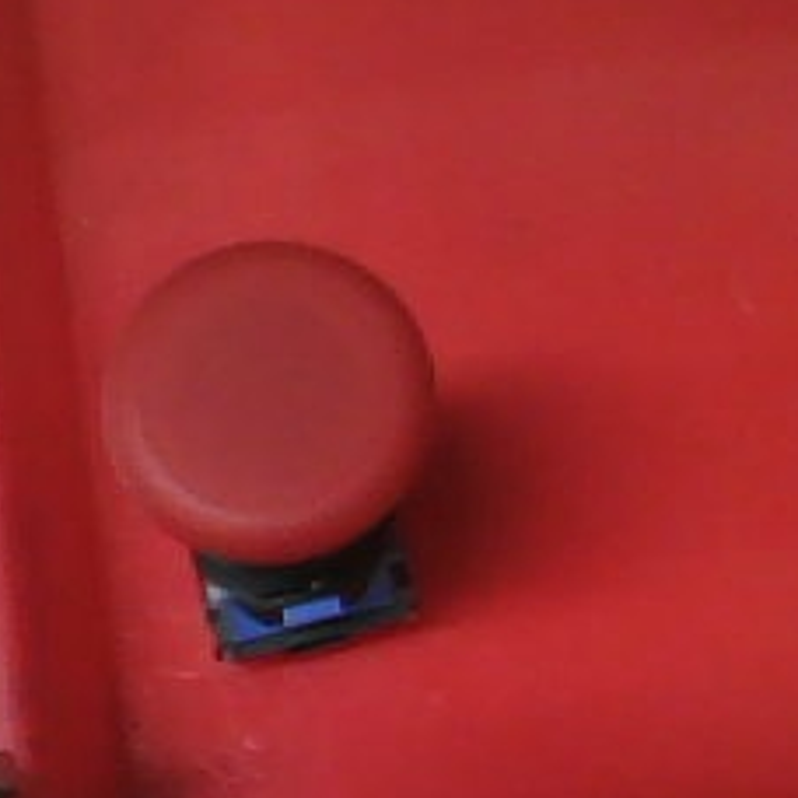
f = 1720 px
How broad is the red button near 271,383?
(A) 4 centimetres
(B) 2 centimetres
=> (A) 4 centimetres
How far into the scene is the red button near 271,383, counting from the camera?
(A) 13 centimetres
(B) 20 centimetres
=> (B) 20 centimetres
